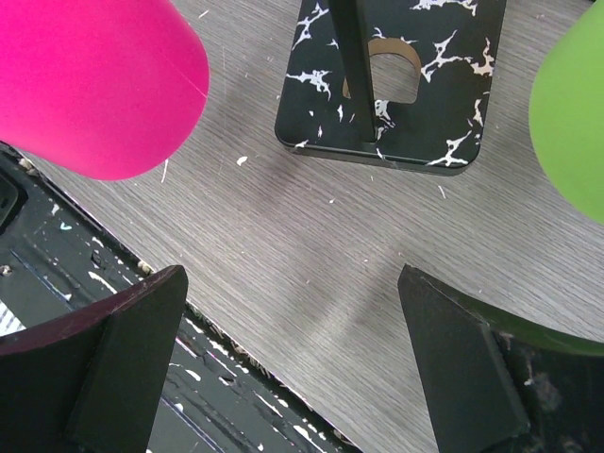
Measured from the camera, pixel (587, 113) is 109 mm away.
The scene depth at pixel (300, 422) is 260 mm.
The scene depth at pixel (485, 264) is 242 mm.
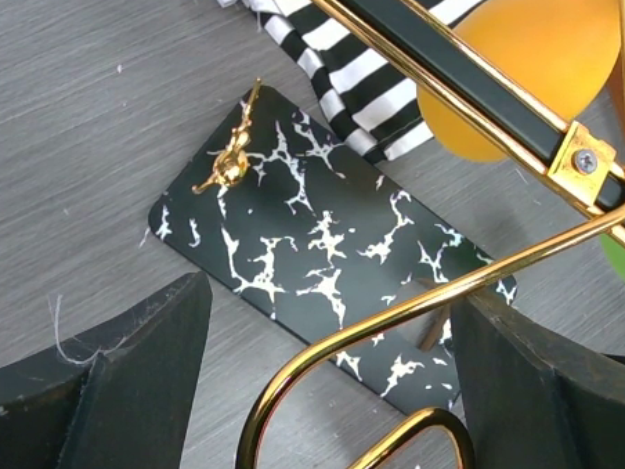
Measured from the camera, pixel (393, 332) is 402 mm away.
The scene depth at pixel (98, 104) is 397 mm.
The scene depth at pixel (439, 227) is 421 mm.
